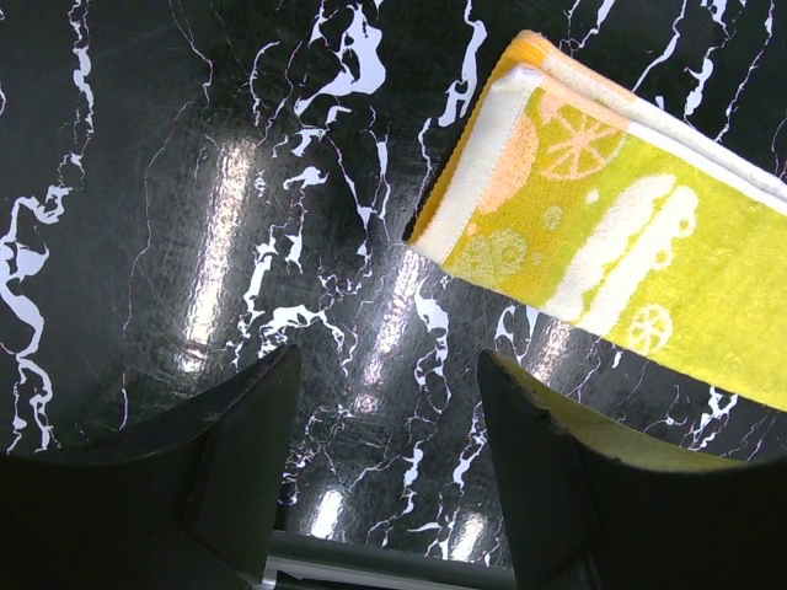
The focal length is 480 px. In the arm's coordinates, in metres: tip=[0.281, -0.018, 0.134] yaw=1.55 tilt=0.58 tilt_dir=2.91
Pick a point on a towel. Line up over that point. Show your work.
Towel: at (581, 203)
Where the gripper would land: (361, 269)
Gap right in the image ≈ 0.121 m
Gap up in the image ≈ 0.038 m
Image right, in the arm's axes = (cos(yaw), sin(yaw)) = (cos(1.55), sin(1.55)) = (0.021, 1.000)
Image up, in the arm's axes = (-sin(yaw), cos(yaw)) = (-1.000, 0.021)
Move = gap right * image right + gap up * image up = 0.121 * (0.021, 1.000) + 0.038 * (-1.000, 0.021) = (-0.035, 0.122) m
Target = tip + move = (0.281, -0.018) + (-0.035, 0.122) = (0.246, 0.104) m
Distance to move = sqrt((-0.035)^2 + 0.122^2) = 0.127 m
Lined up before the move (within 0.02 m)? 0.127 >= 0.02, so no
